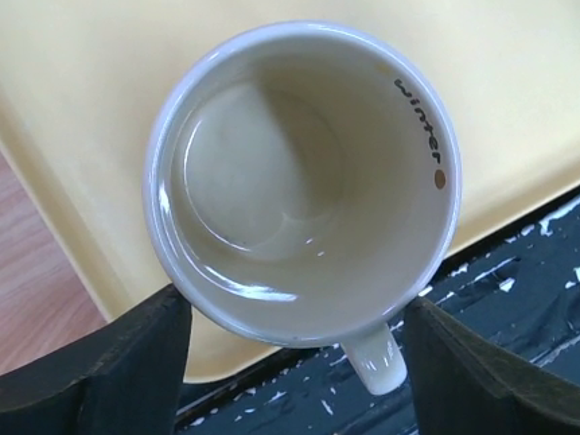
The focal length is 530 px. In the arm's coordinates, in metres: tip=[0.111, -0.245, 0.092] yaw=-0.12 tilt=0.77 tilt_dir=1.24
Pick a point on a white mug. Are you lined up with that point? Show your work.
White mug: at (304, 167)
Going straight down, the gripper lands at: (296, 304)
Error right in the image ≈ 0.010 m
Error up in the image ≈ 0.039 m
Image right, in the arm's axes = (cos(yaw), sin(yaw)) = (cos(-0.12), sin(-0.12)) = (0.993, -0.120)
Image up, in the arm's axes = (-sin(yaw), cos(yaw)) = (0.120, 0.993)
Move = error right × image right + error up × image up = 0.010 × (0.993, -0.120) + 0.039 × (0.120, 0.993) = (0.015, 0.038) m
New position = tip + move = (0.111, -0.245) + (0.015, 0.038) = (0.126, -0.207) m
Distance to move = √(0.015² + 0.038²) = 0.041 m
Lined up (within 0.02 m)? 0.041 ≥ 0.02, so no
